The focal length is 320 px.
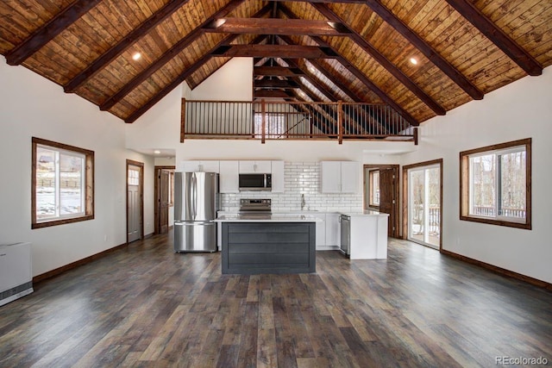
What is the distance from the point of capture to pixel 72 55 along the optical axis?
465cm

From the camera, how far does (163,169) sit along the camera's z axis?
30.5 ft

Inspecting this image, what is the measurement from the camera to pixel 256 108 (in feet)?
33.9

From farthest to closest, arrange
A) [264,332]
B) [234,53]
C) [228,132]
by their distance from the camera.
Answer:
[228,132] → [234,53] → [264,332]

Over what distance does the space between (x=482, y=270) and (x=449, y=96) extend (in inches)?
125

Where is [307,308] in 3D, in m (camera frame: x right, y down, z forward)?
(0.35, 1.38, 3.55)

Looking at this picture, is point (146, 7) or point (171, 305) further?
point (146, 7)

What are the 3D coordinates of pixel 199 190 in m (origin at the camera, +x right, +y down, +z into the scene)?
(-1.60, 0.13, 6.71)

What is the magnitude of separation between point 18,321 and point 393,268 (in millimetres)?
5016

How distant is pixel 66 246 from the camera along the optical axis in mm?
5215

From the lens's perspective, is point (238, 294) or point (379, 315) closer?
point (379, 315)

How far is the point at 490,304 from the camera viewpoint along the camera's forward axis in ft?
12.0

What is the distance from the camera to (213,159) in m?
7.26

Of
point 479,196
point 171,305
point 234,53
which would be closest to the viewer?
point 171,305

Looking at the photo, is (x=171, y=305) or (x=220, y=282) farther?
(x=220, y=282)

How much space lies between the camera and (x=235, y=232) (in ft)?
16.4

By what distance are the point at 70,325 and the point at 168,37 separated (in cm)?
478

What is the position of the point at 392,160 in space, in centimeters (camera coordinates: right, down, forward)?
(316, -63, 870)

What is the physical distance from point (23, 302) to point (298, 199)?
516cm

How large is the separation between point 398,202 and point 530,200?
4086 millimetres

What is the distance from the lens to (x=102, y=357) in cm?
249

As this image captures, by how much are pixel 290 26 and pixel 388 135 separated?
3.24m

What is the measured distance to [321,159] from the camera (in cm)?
739
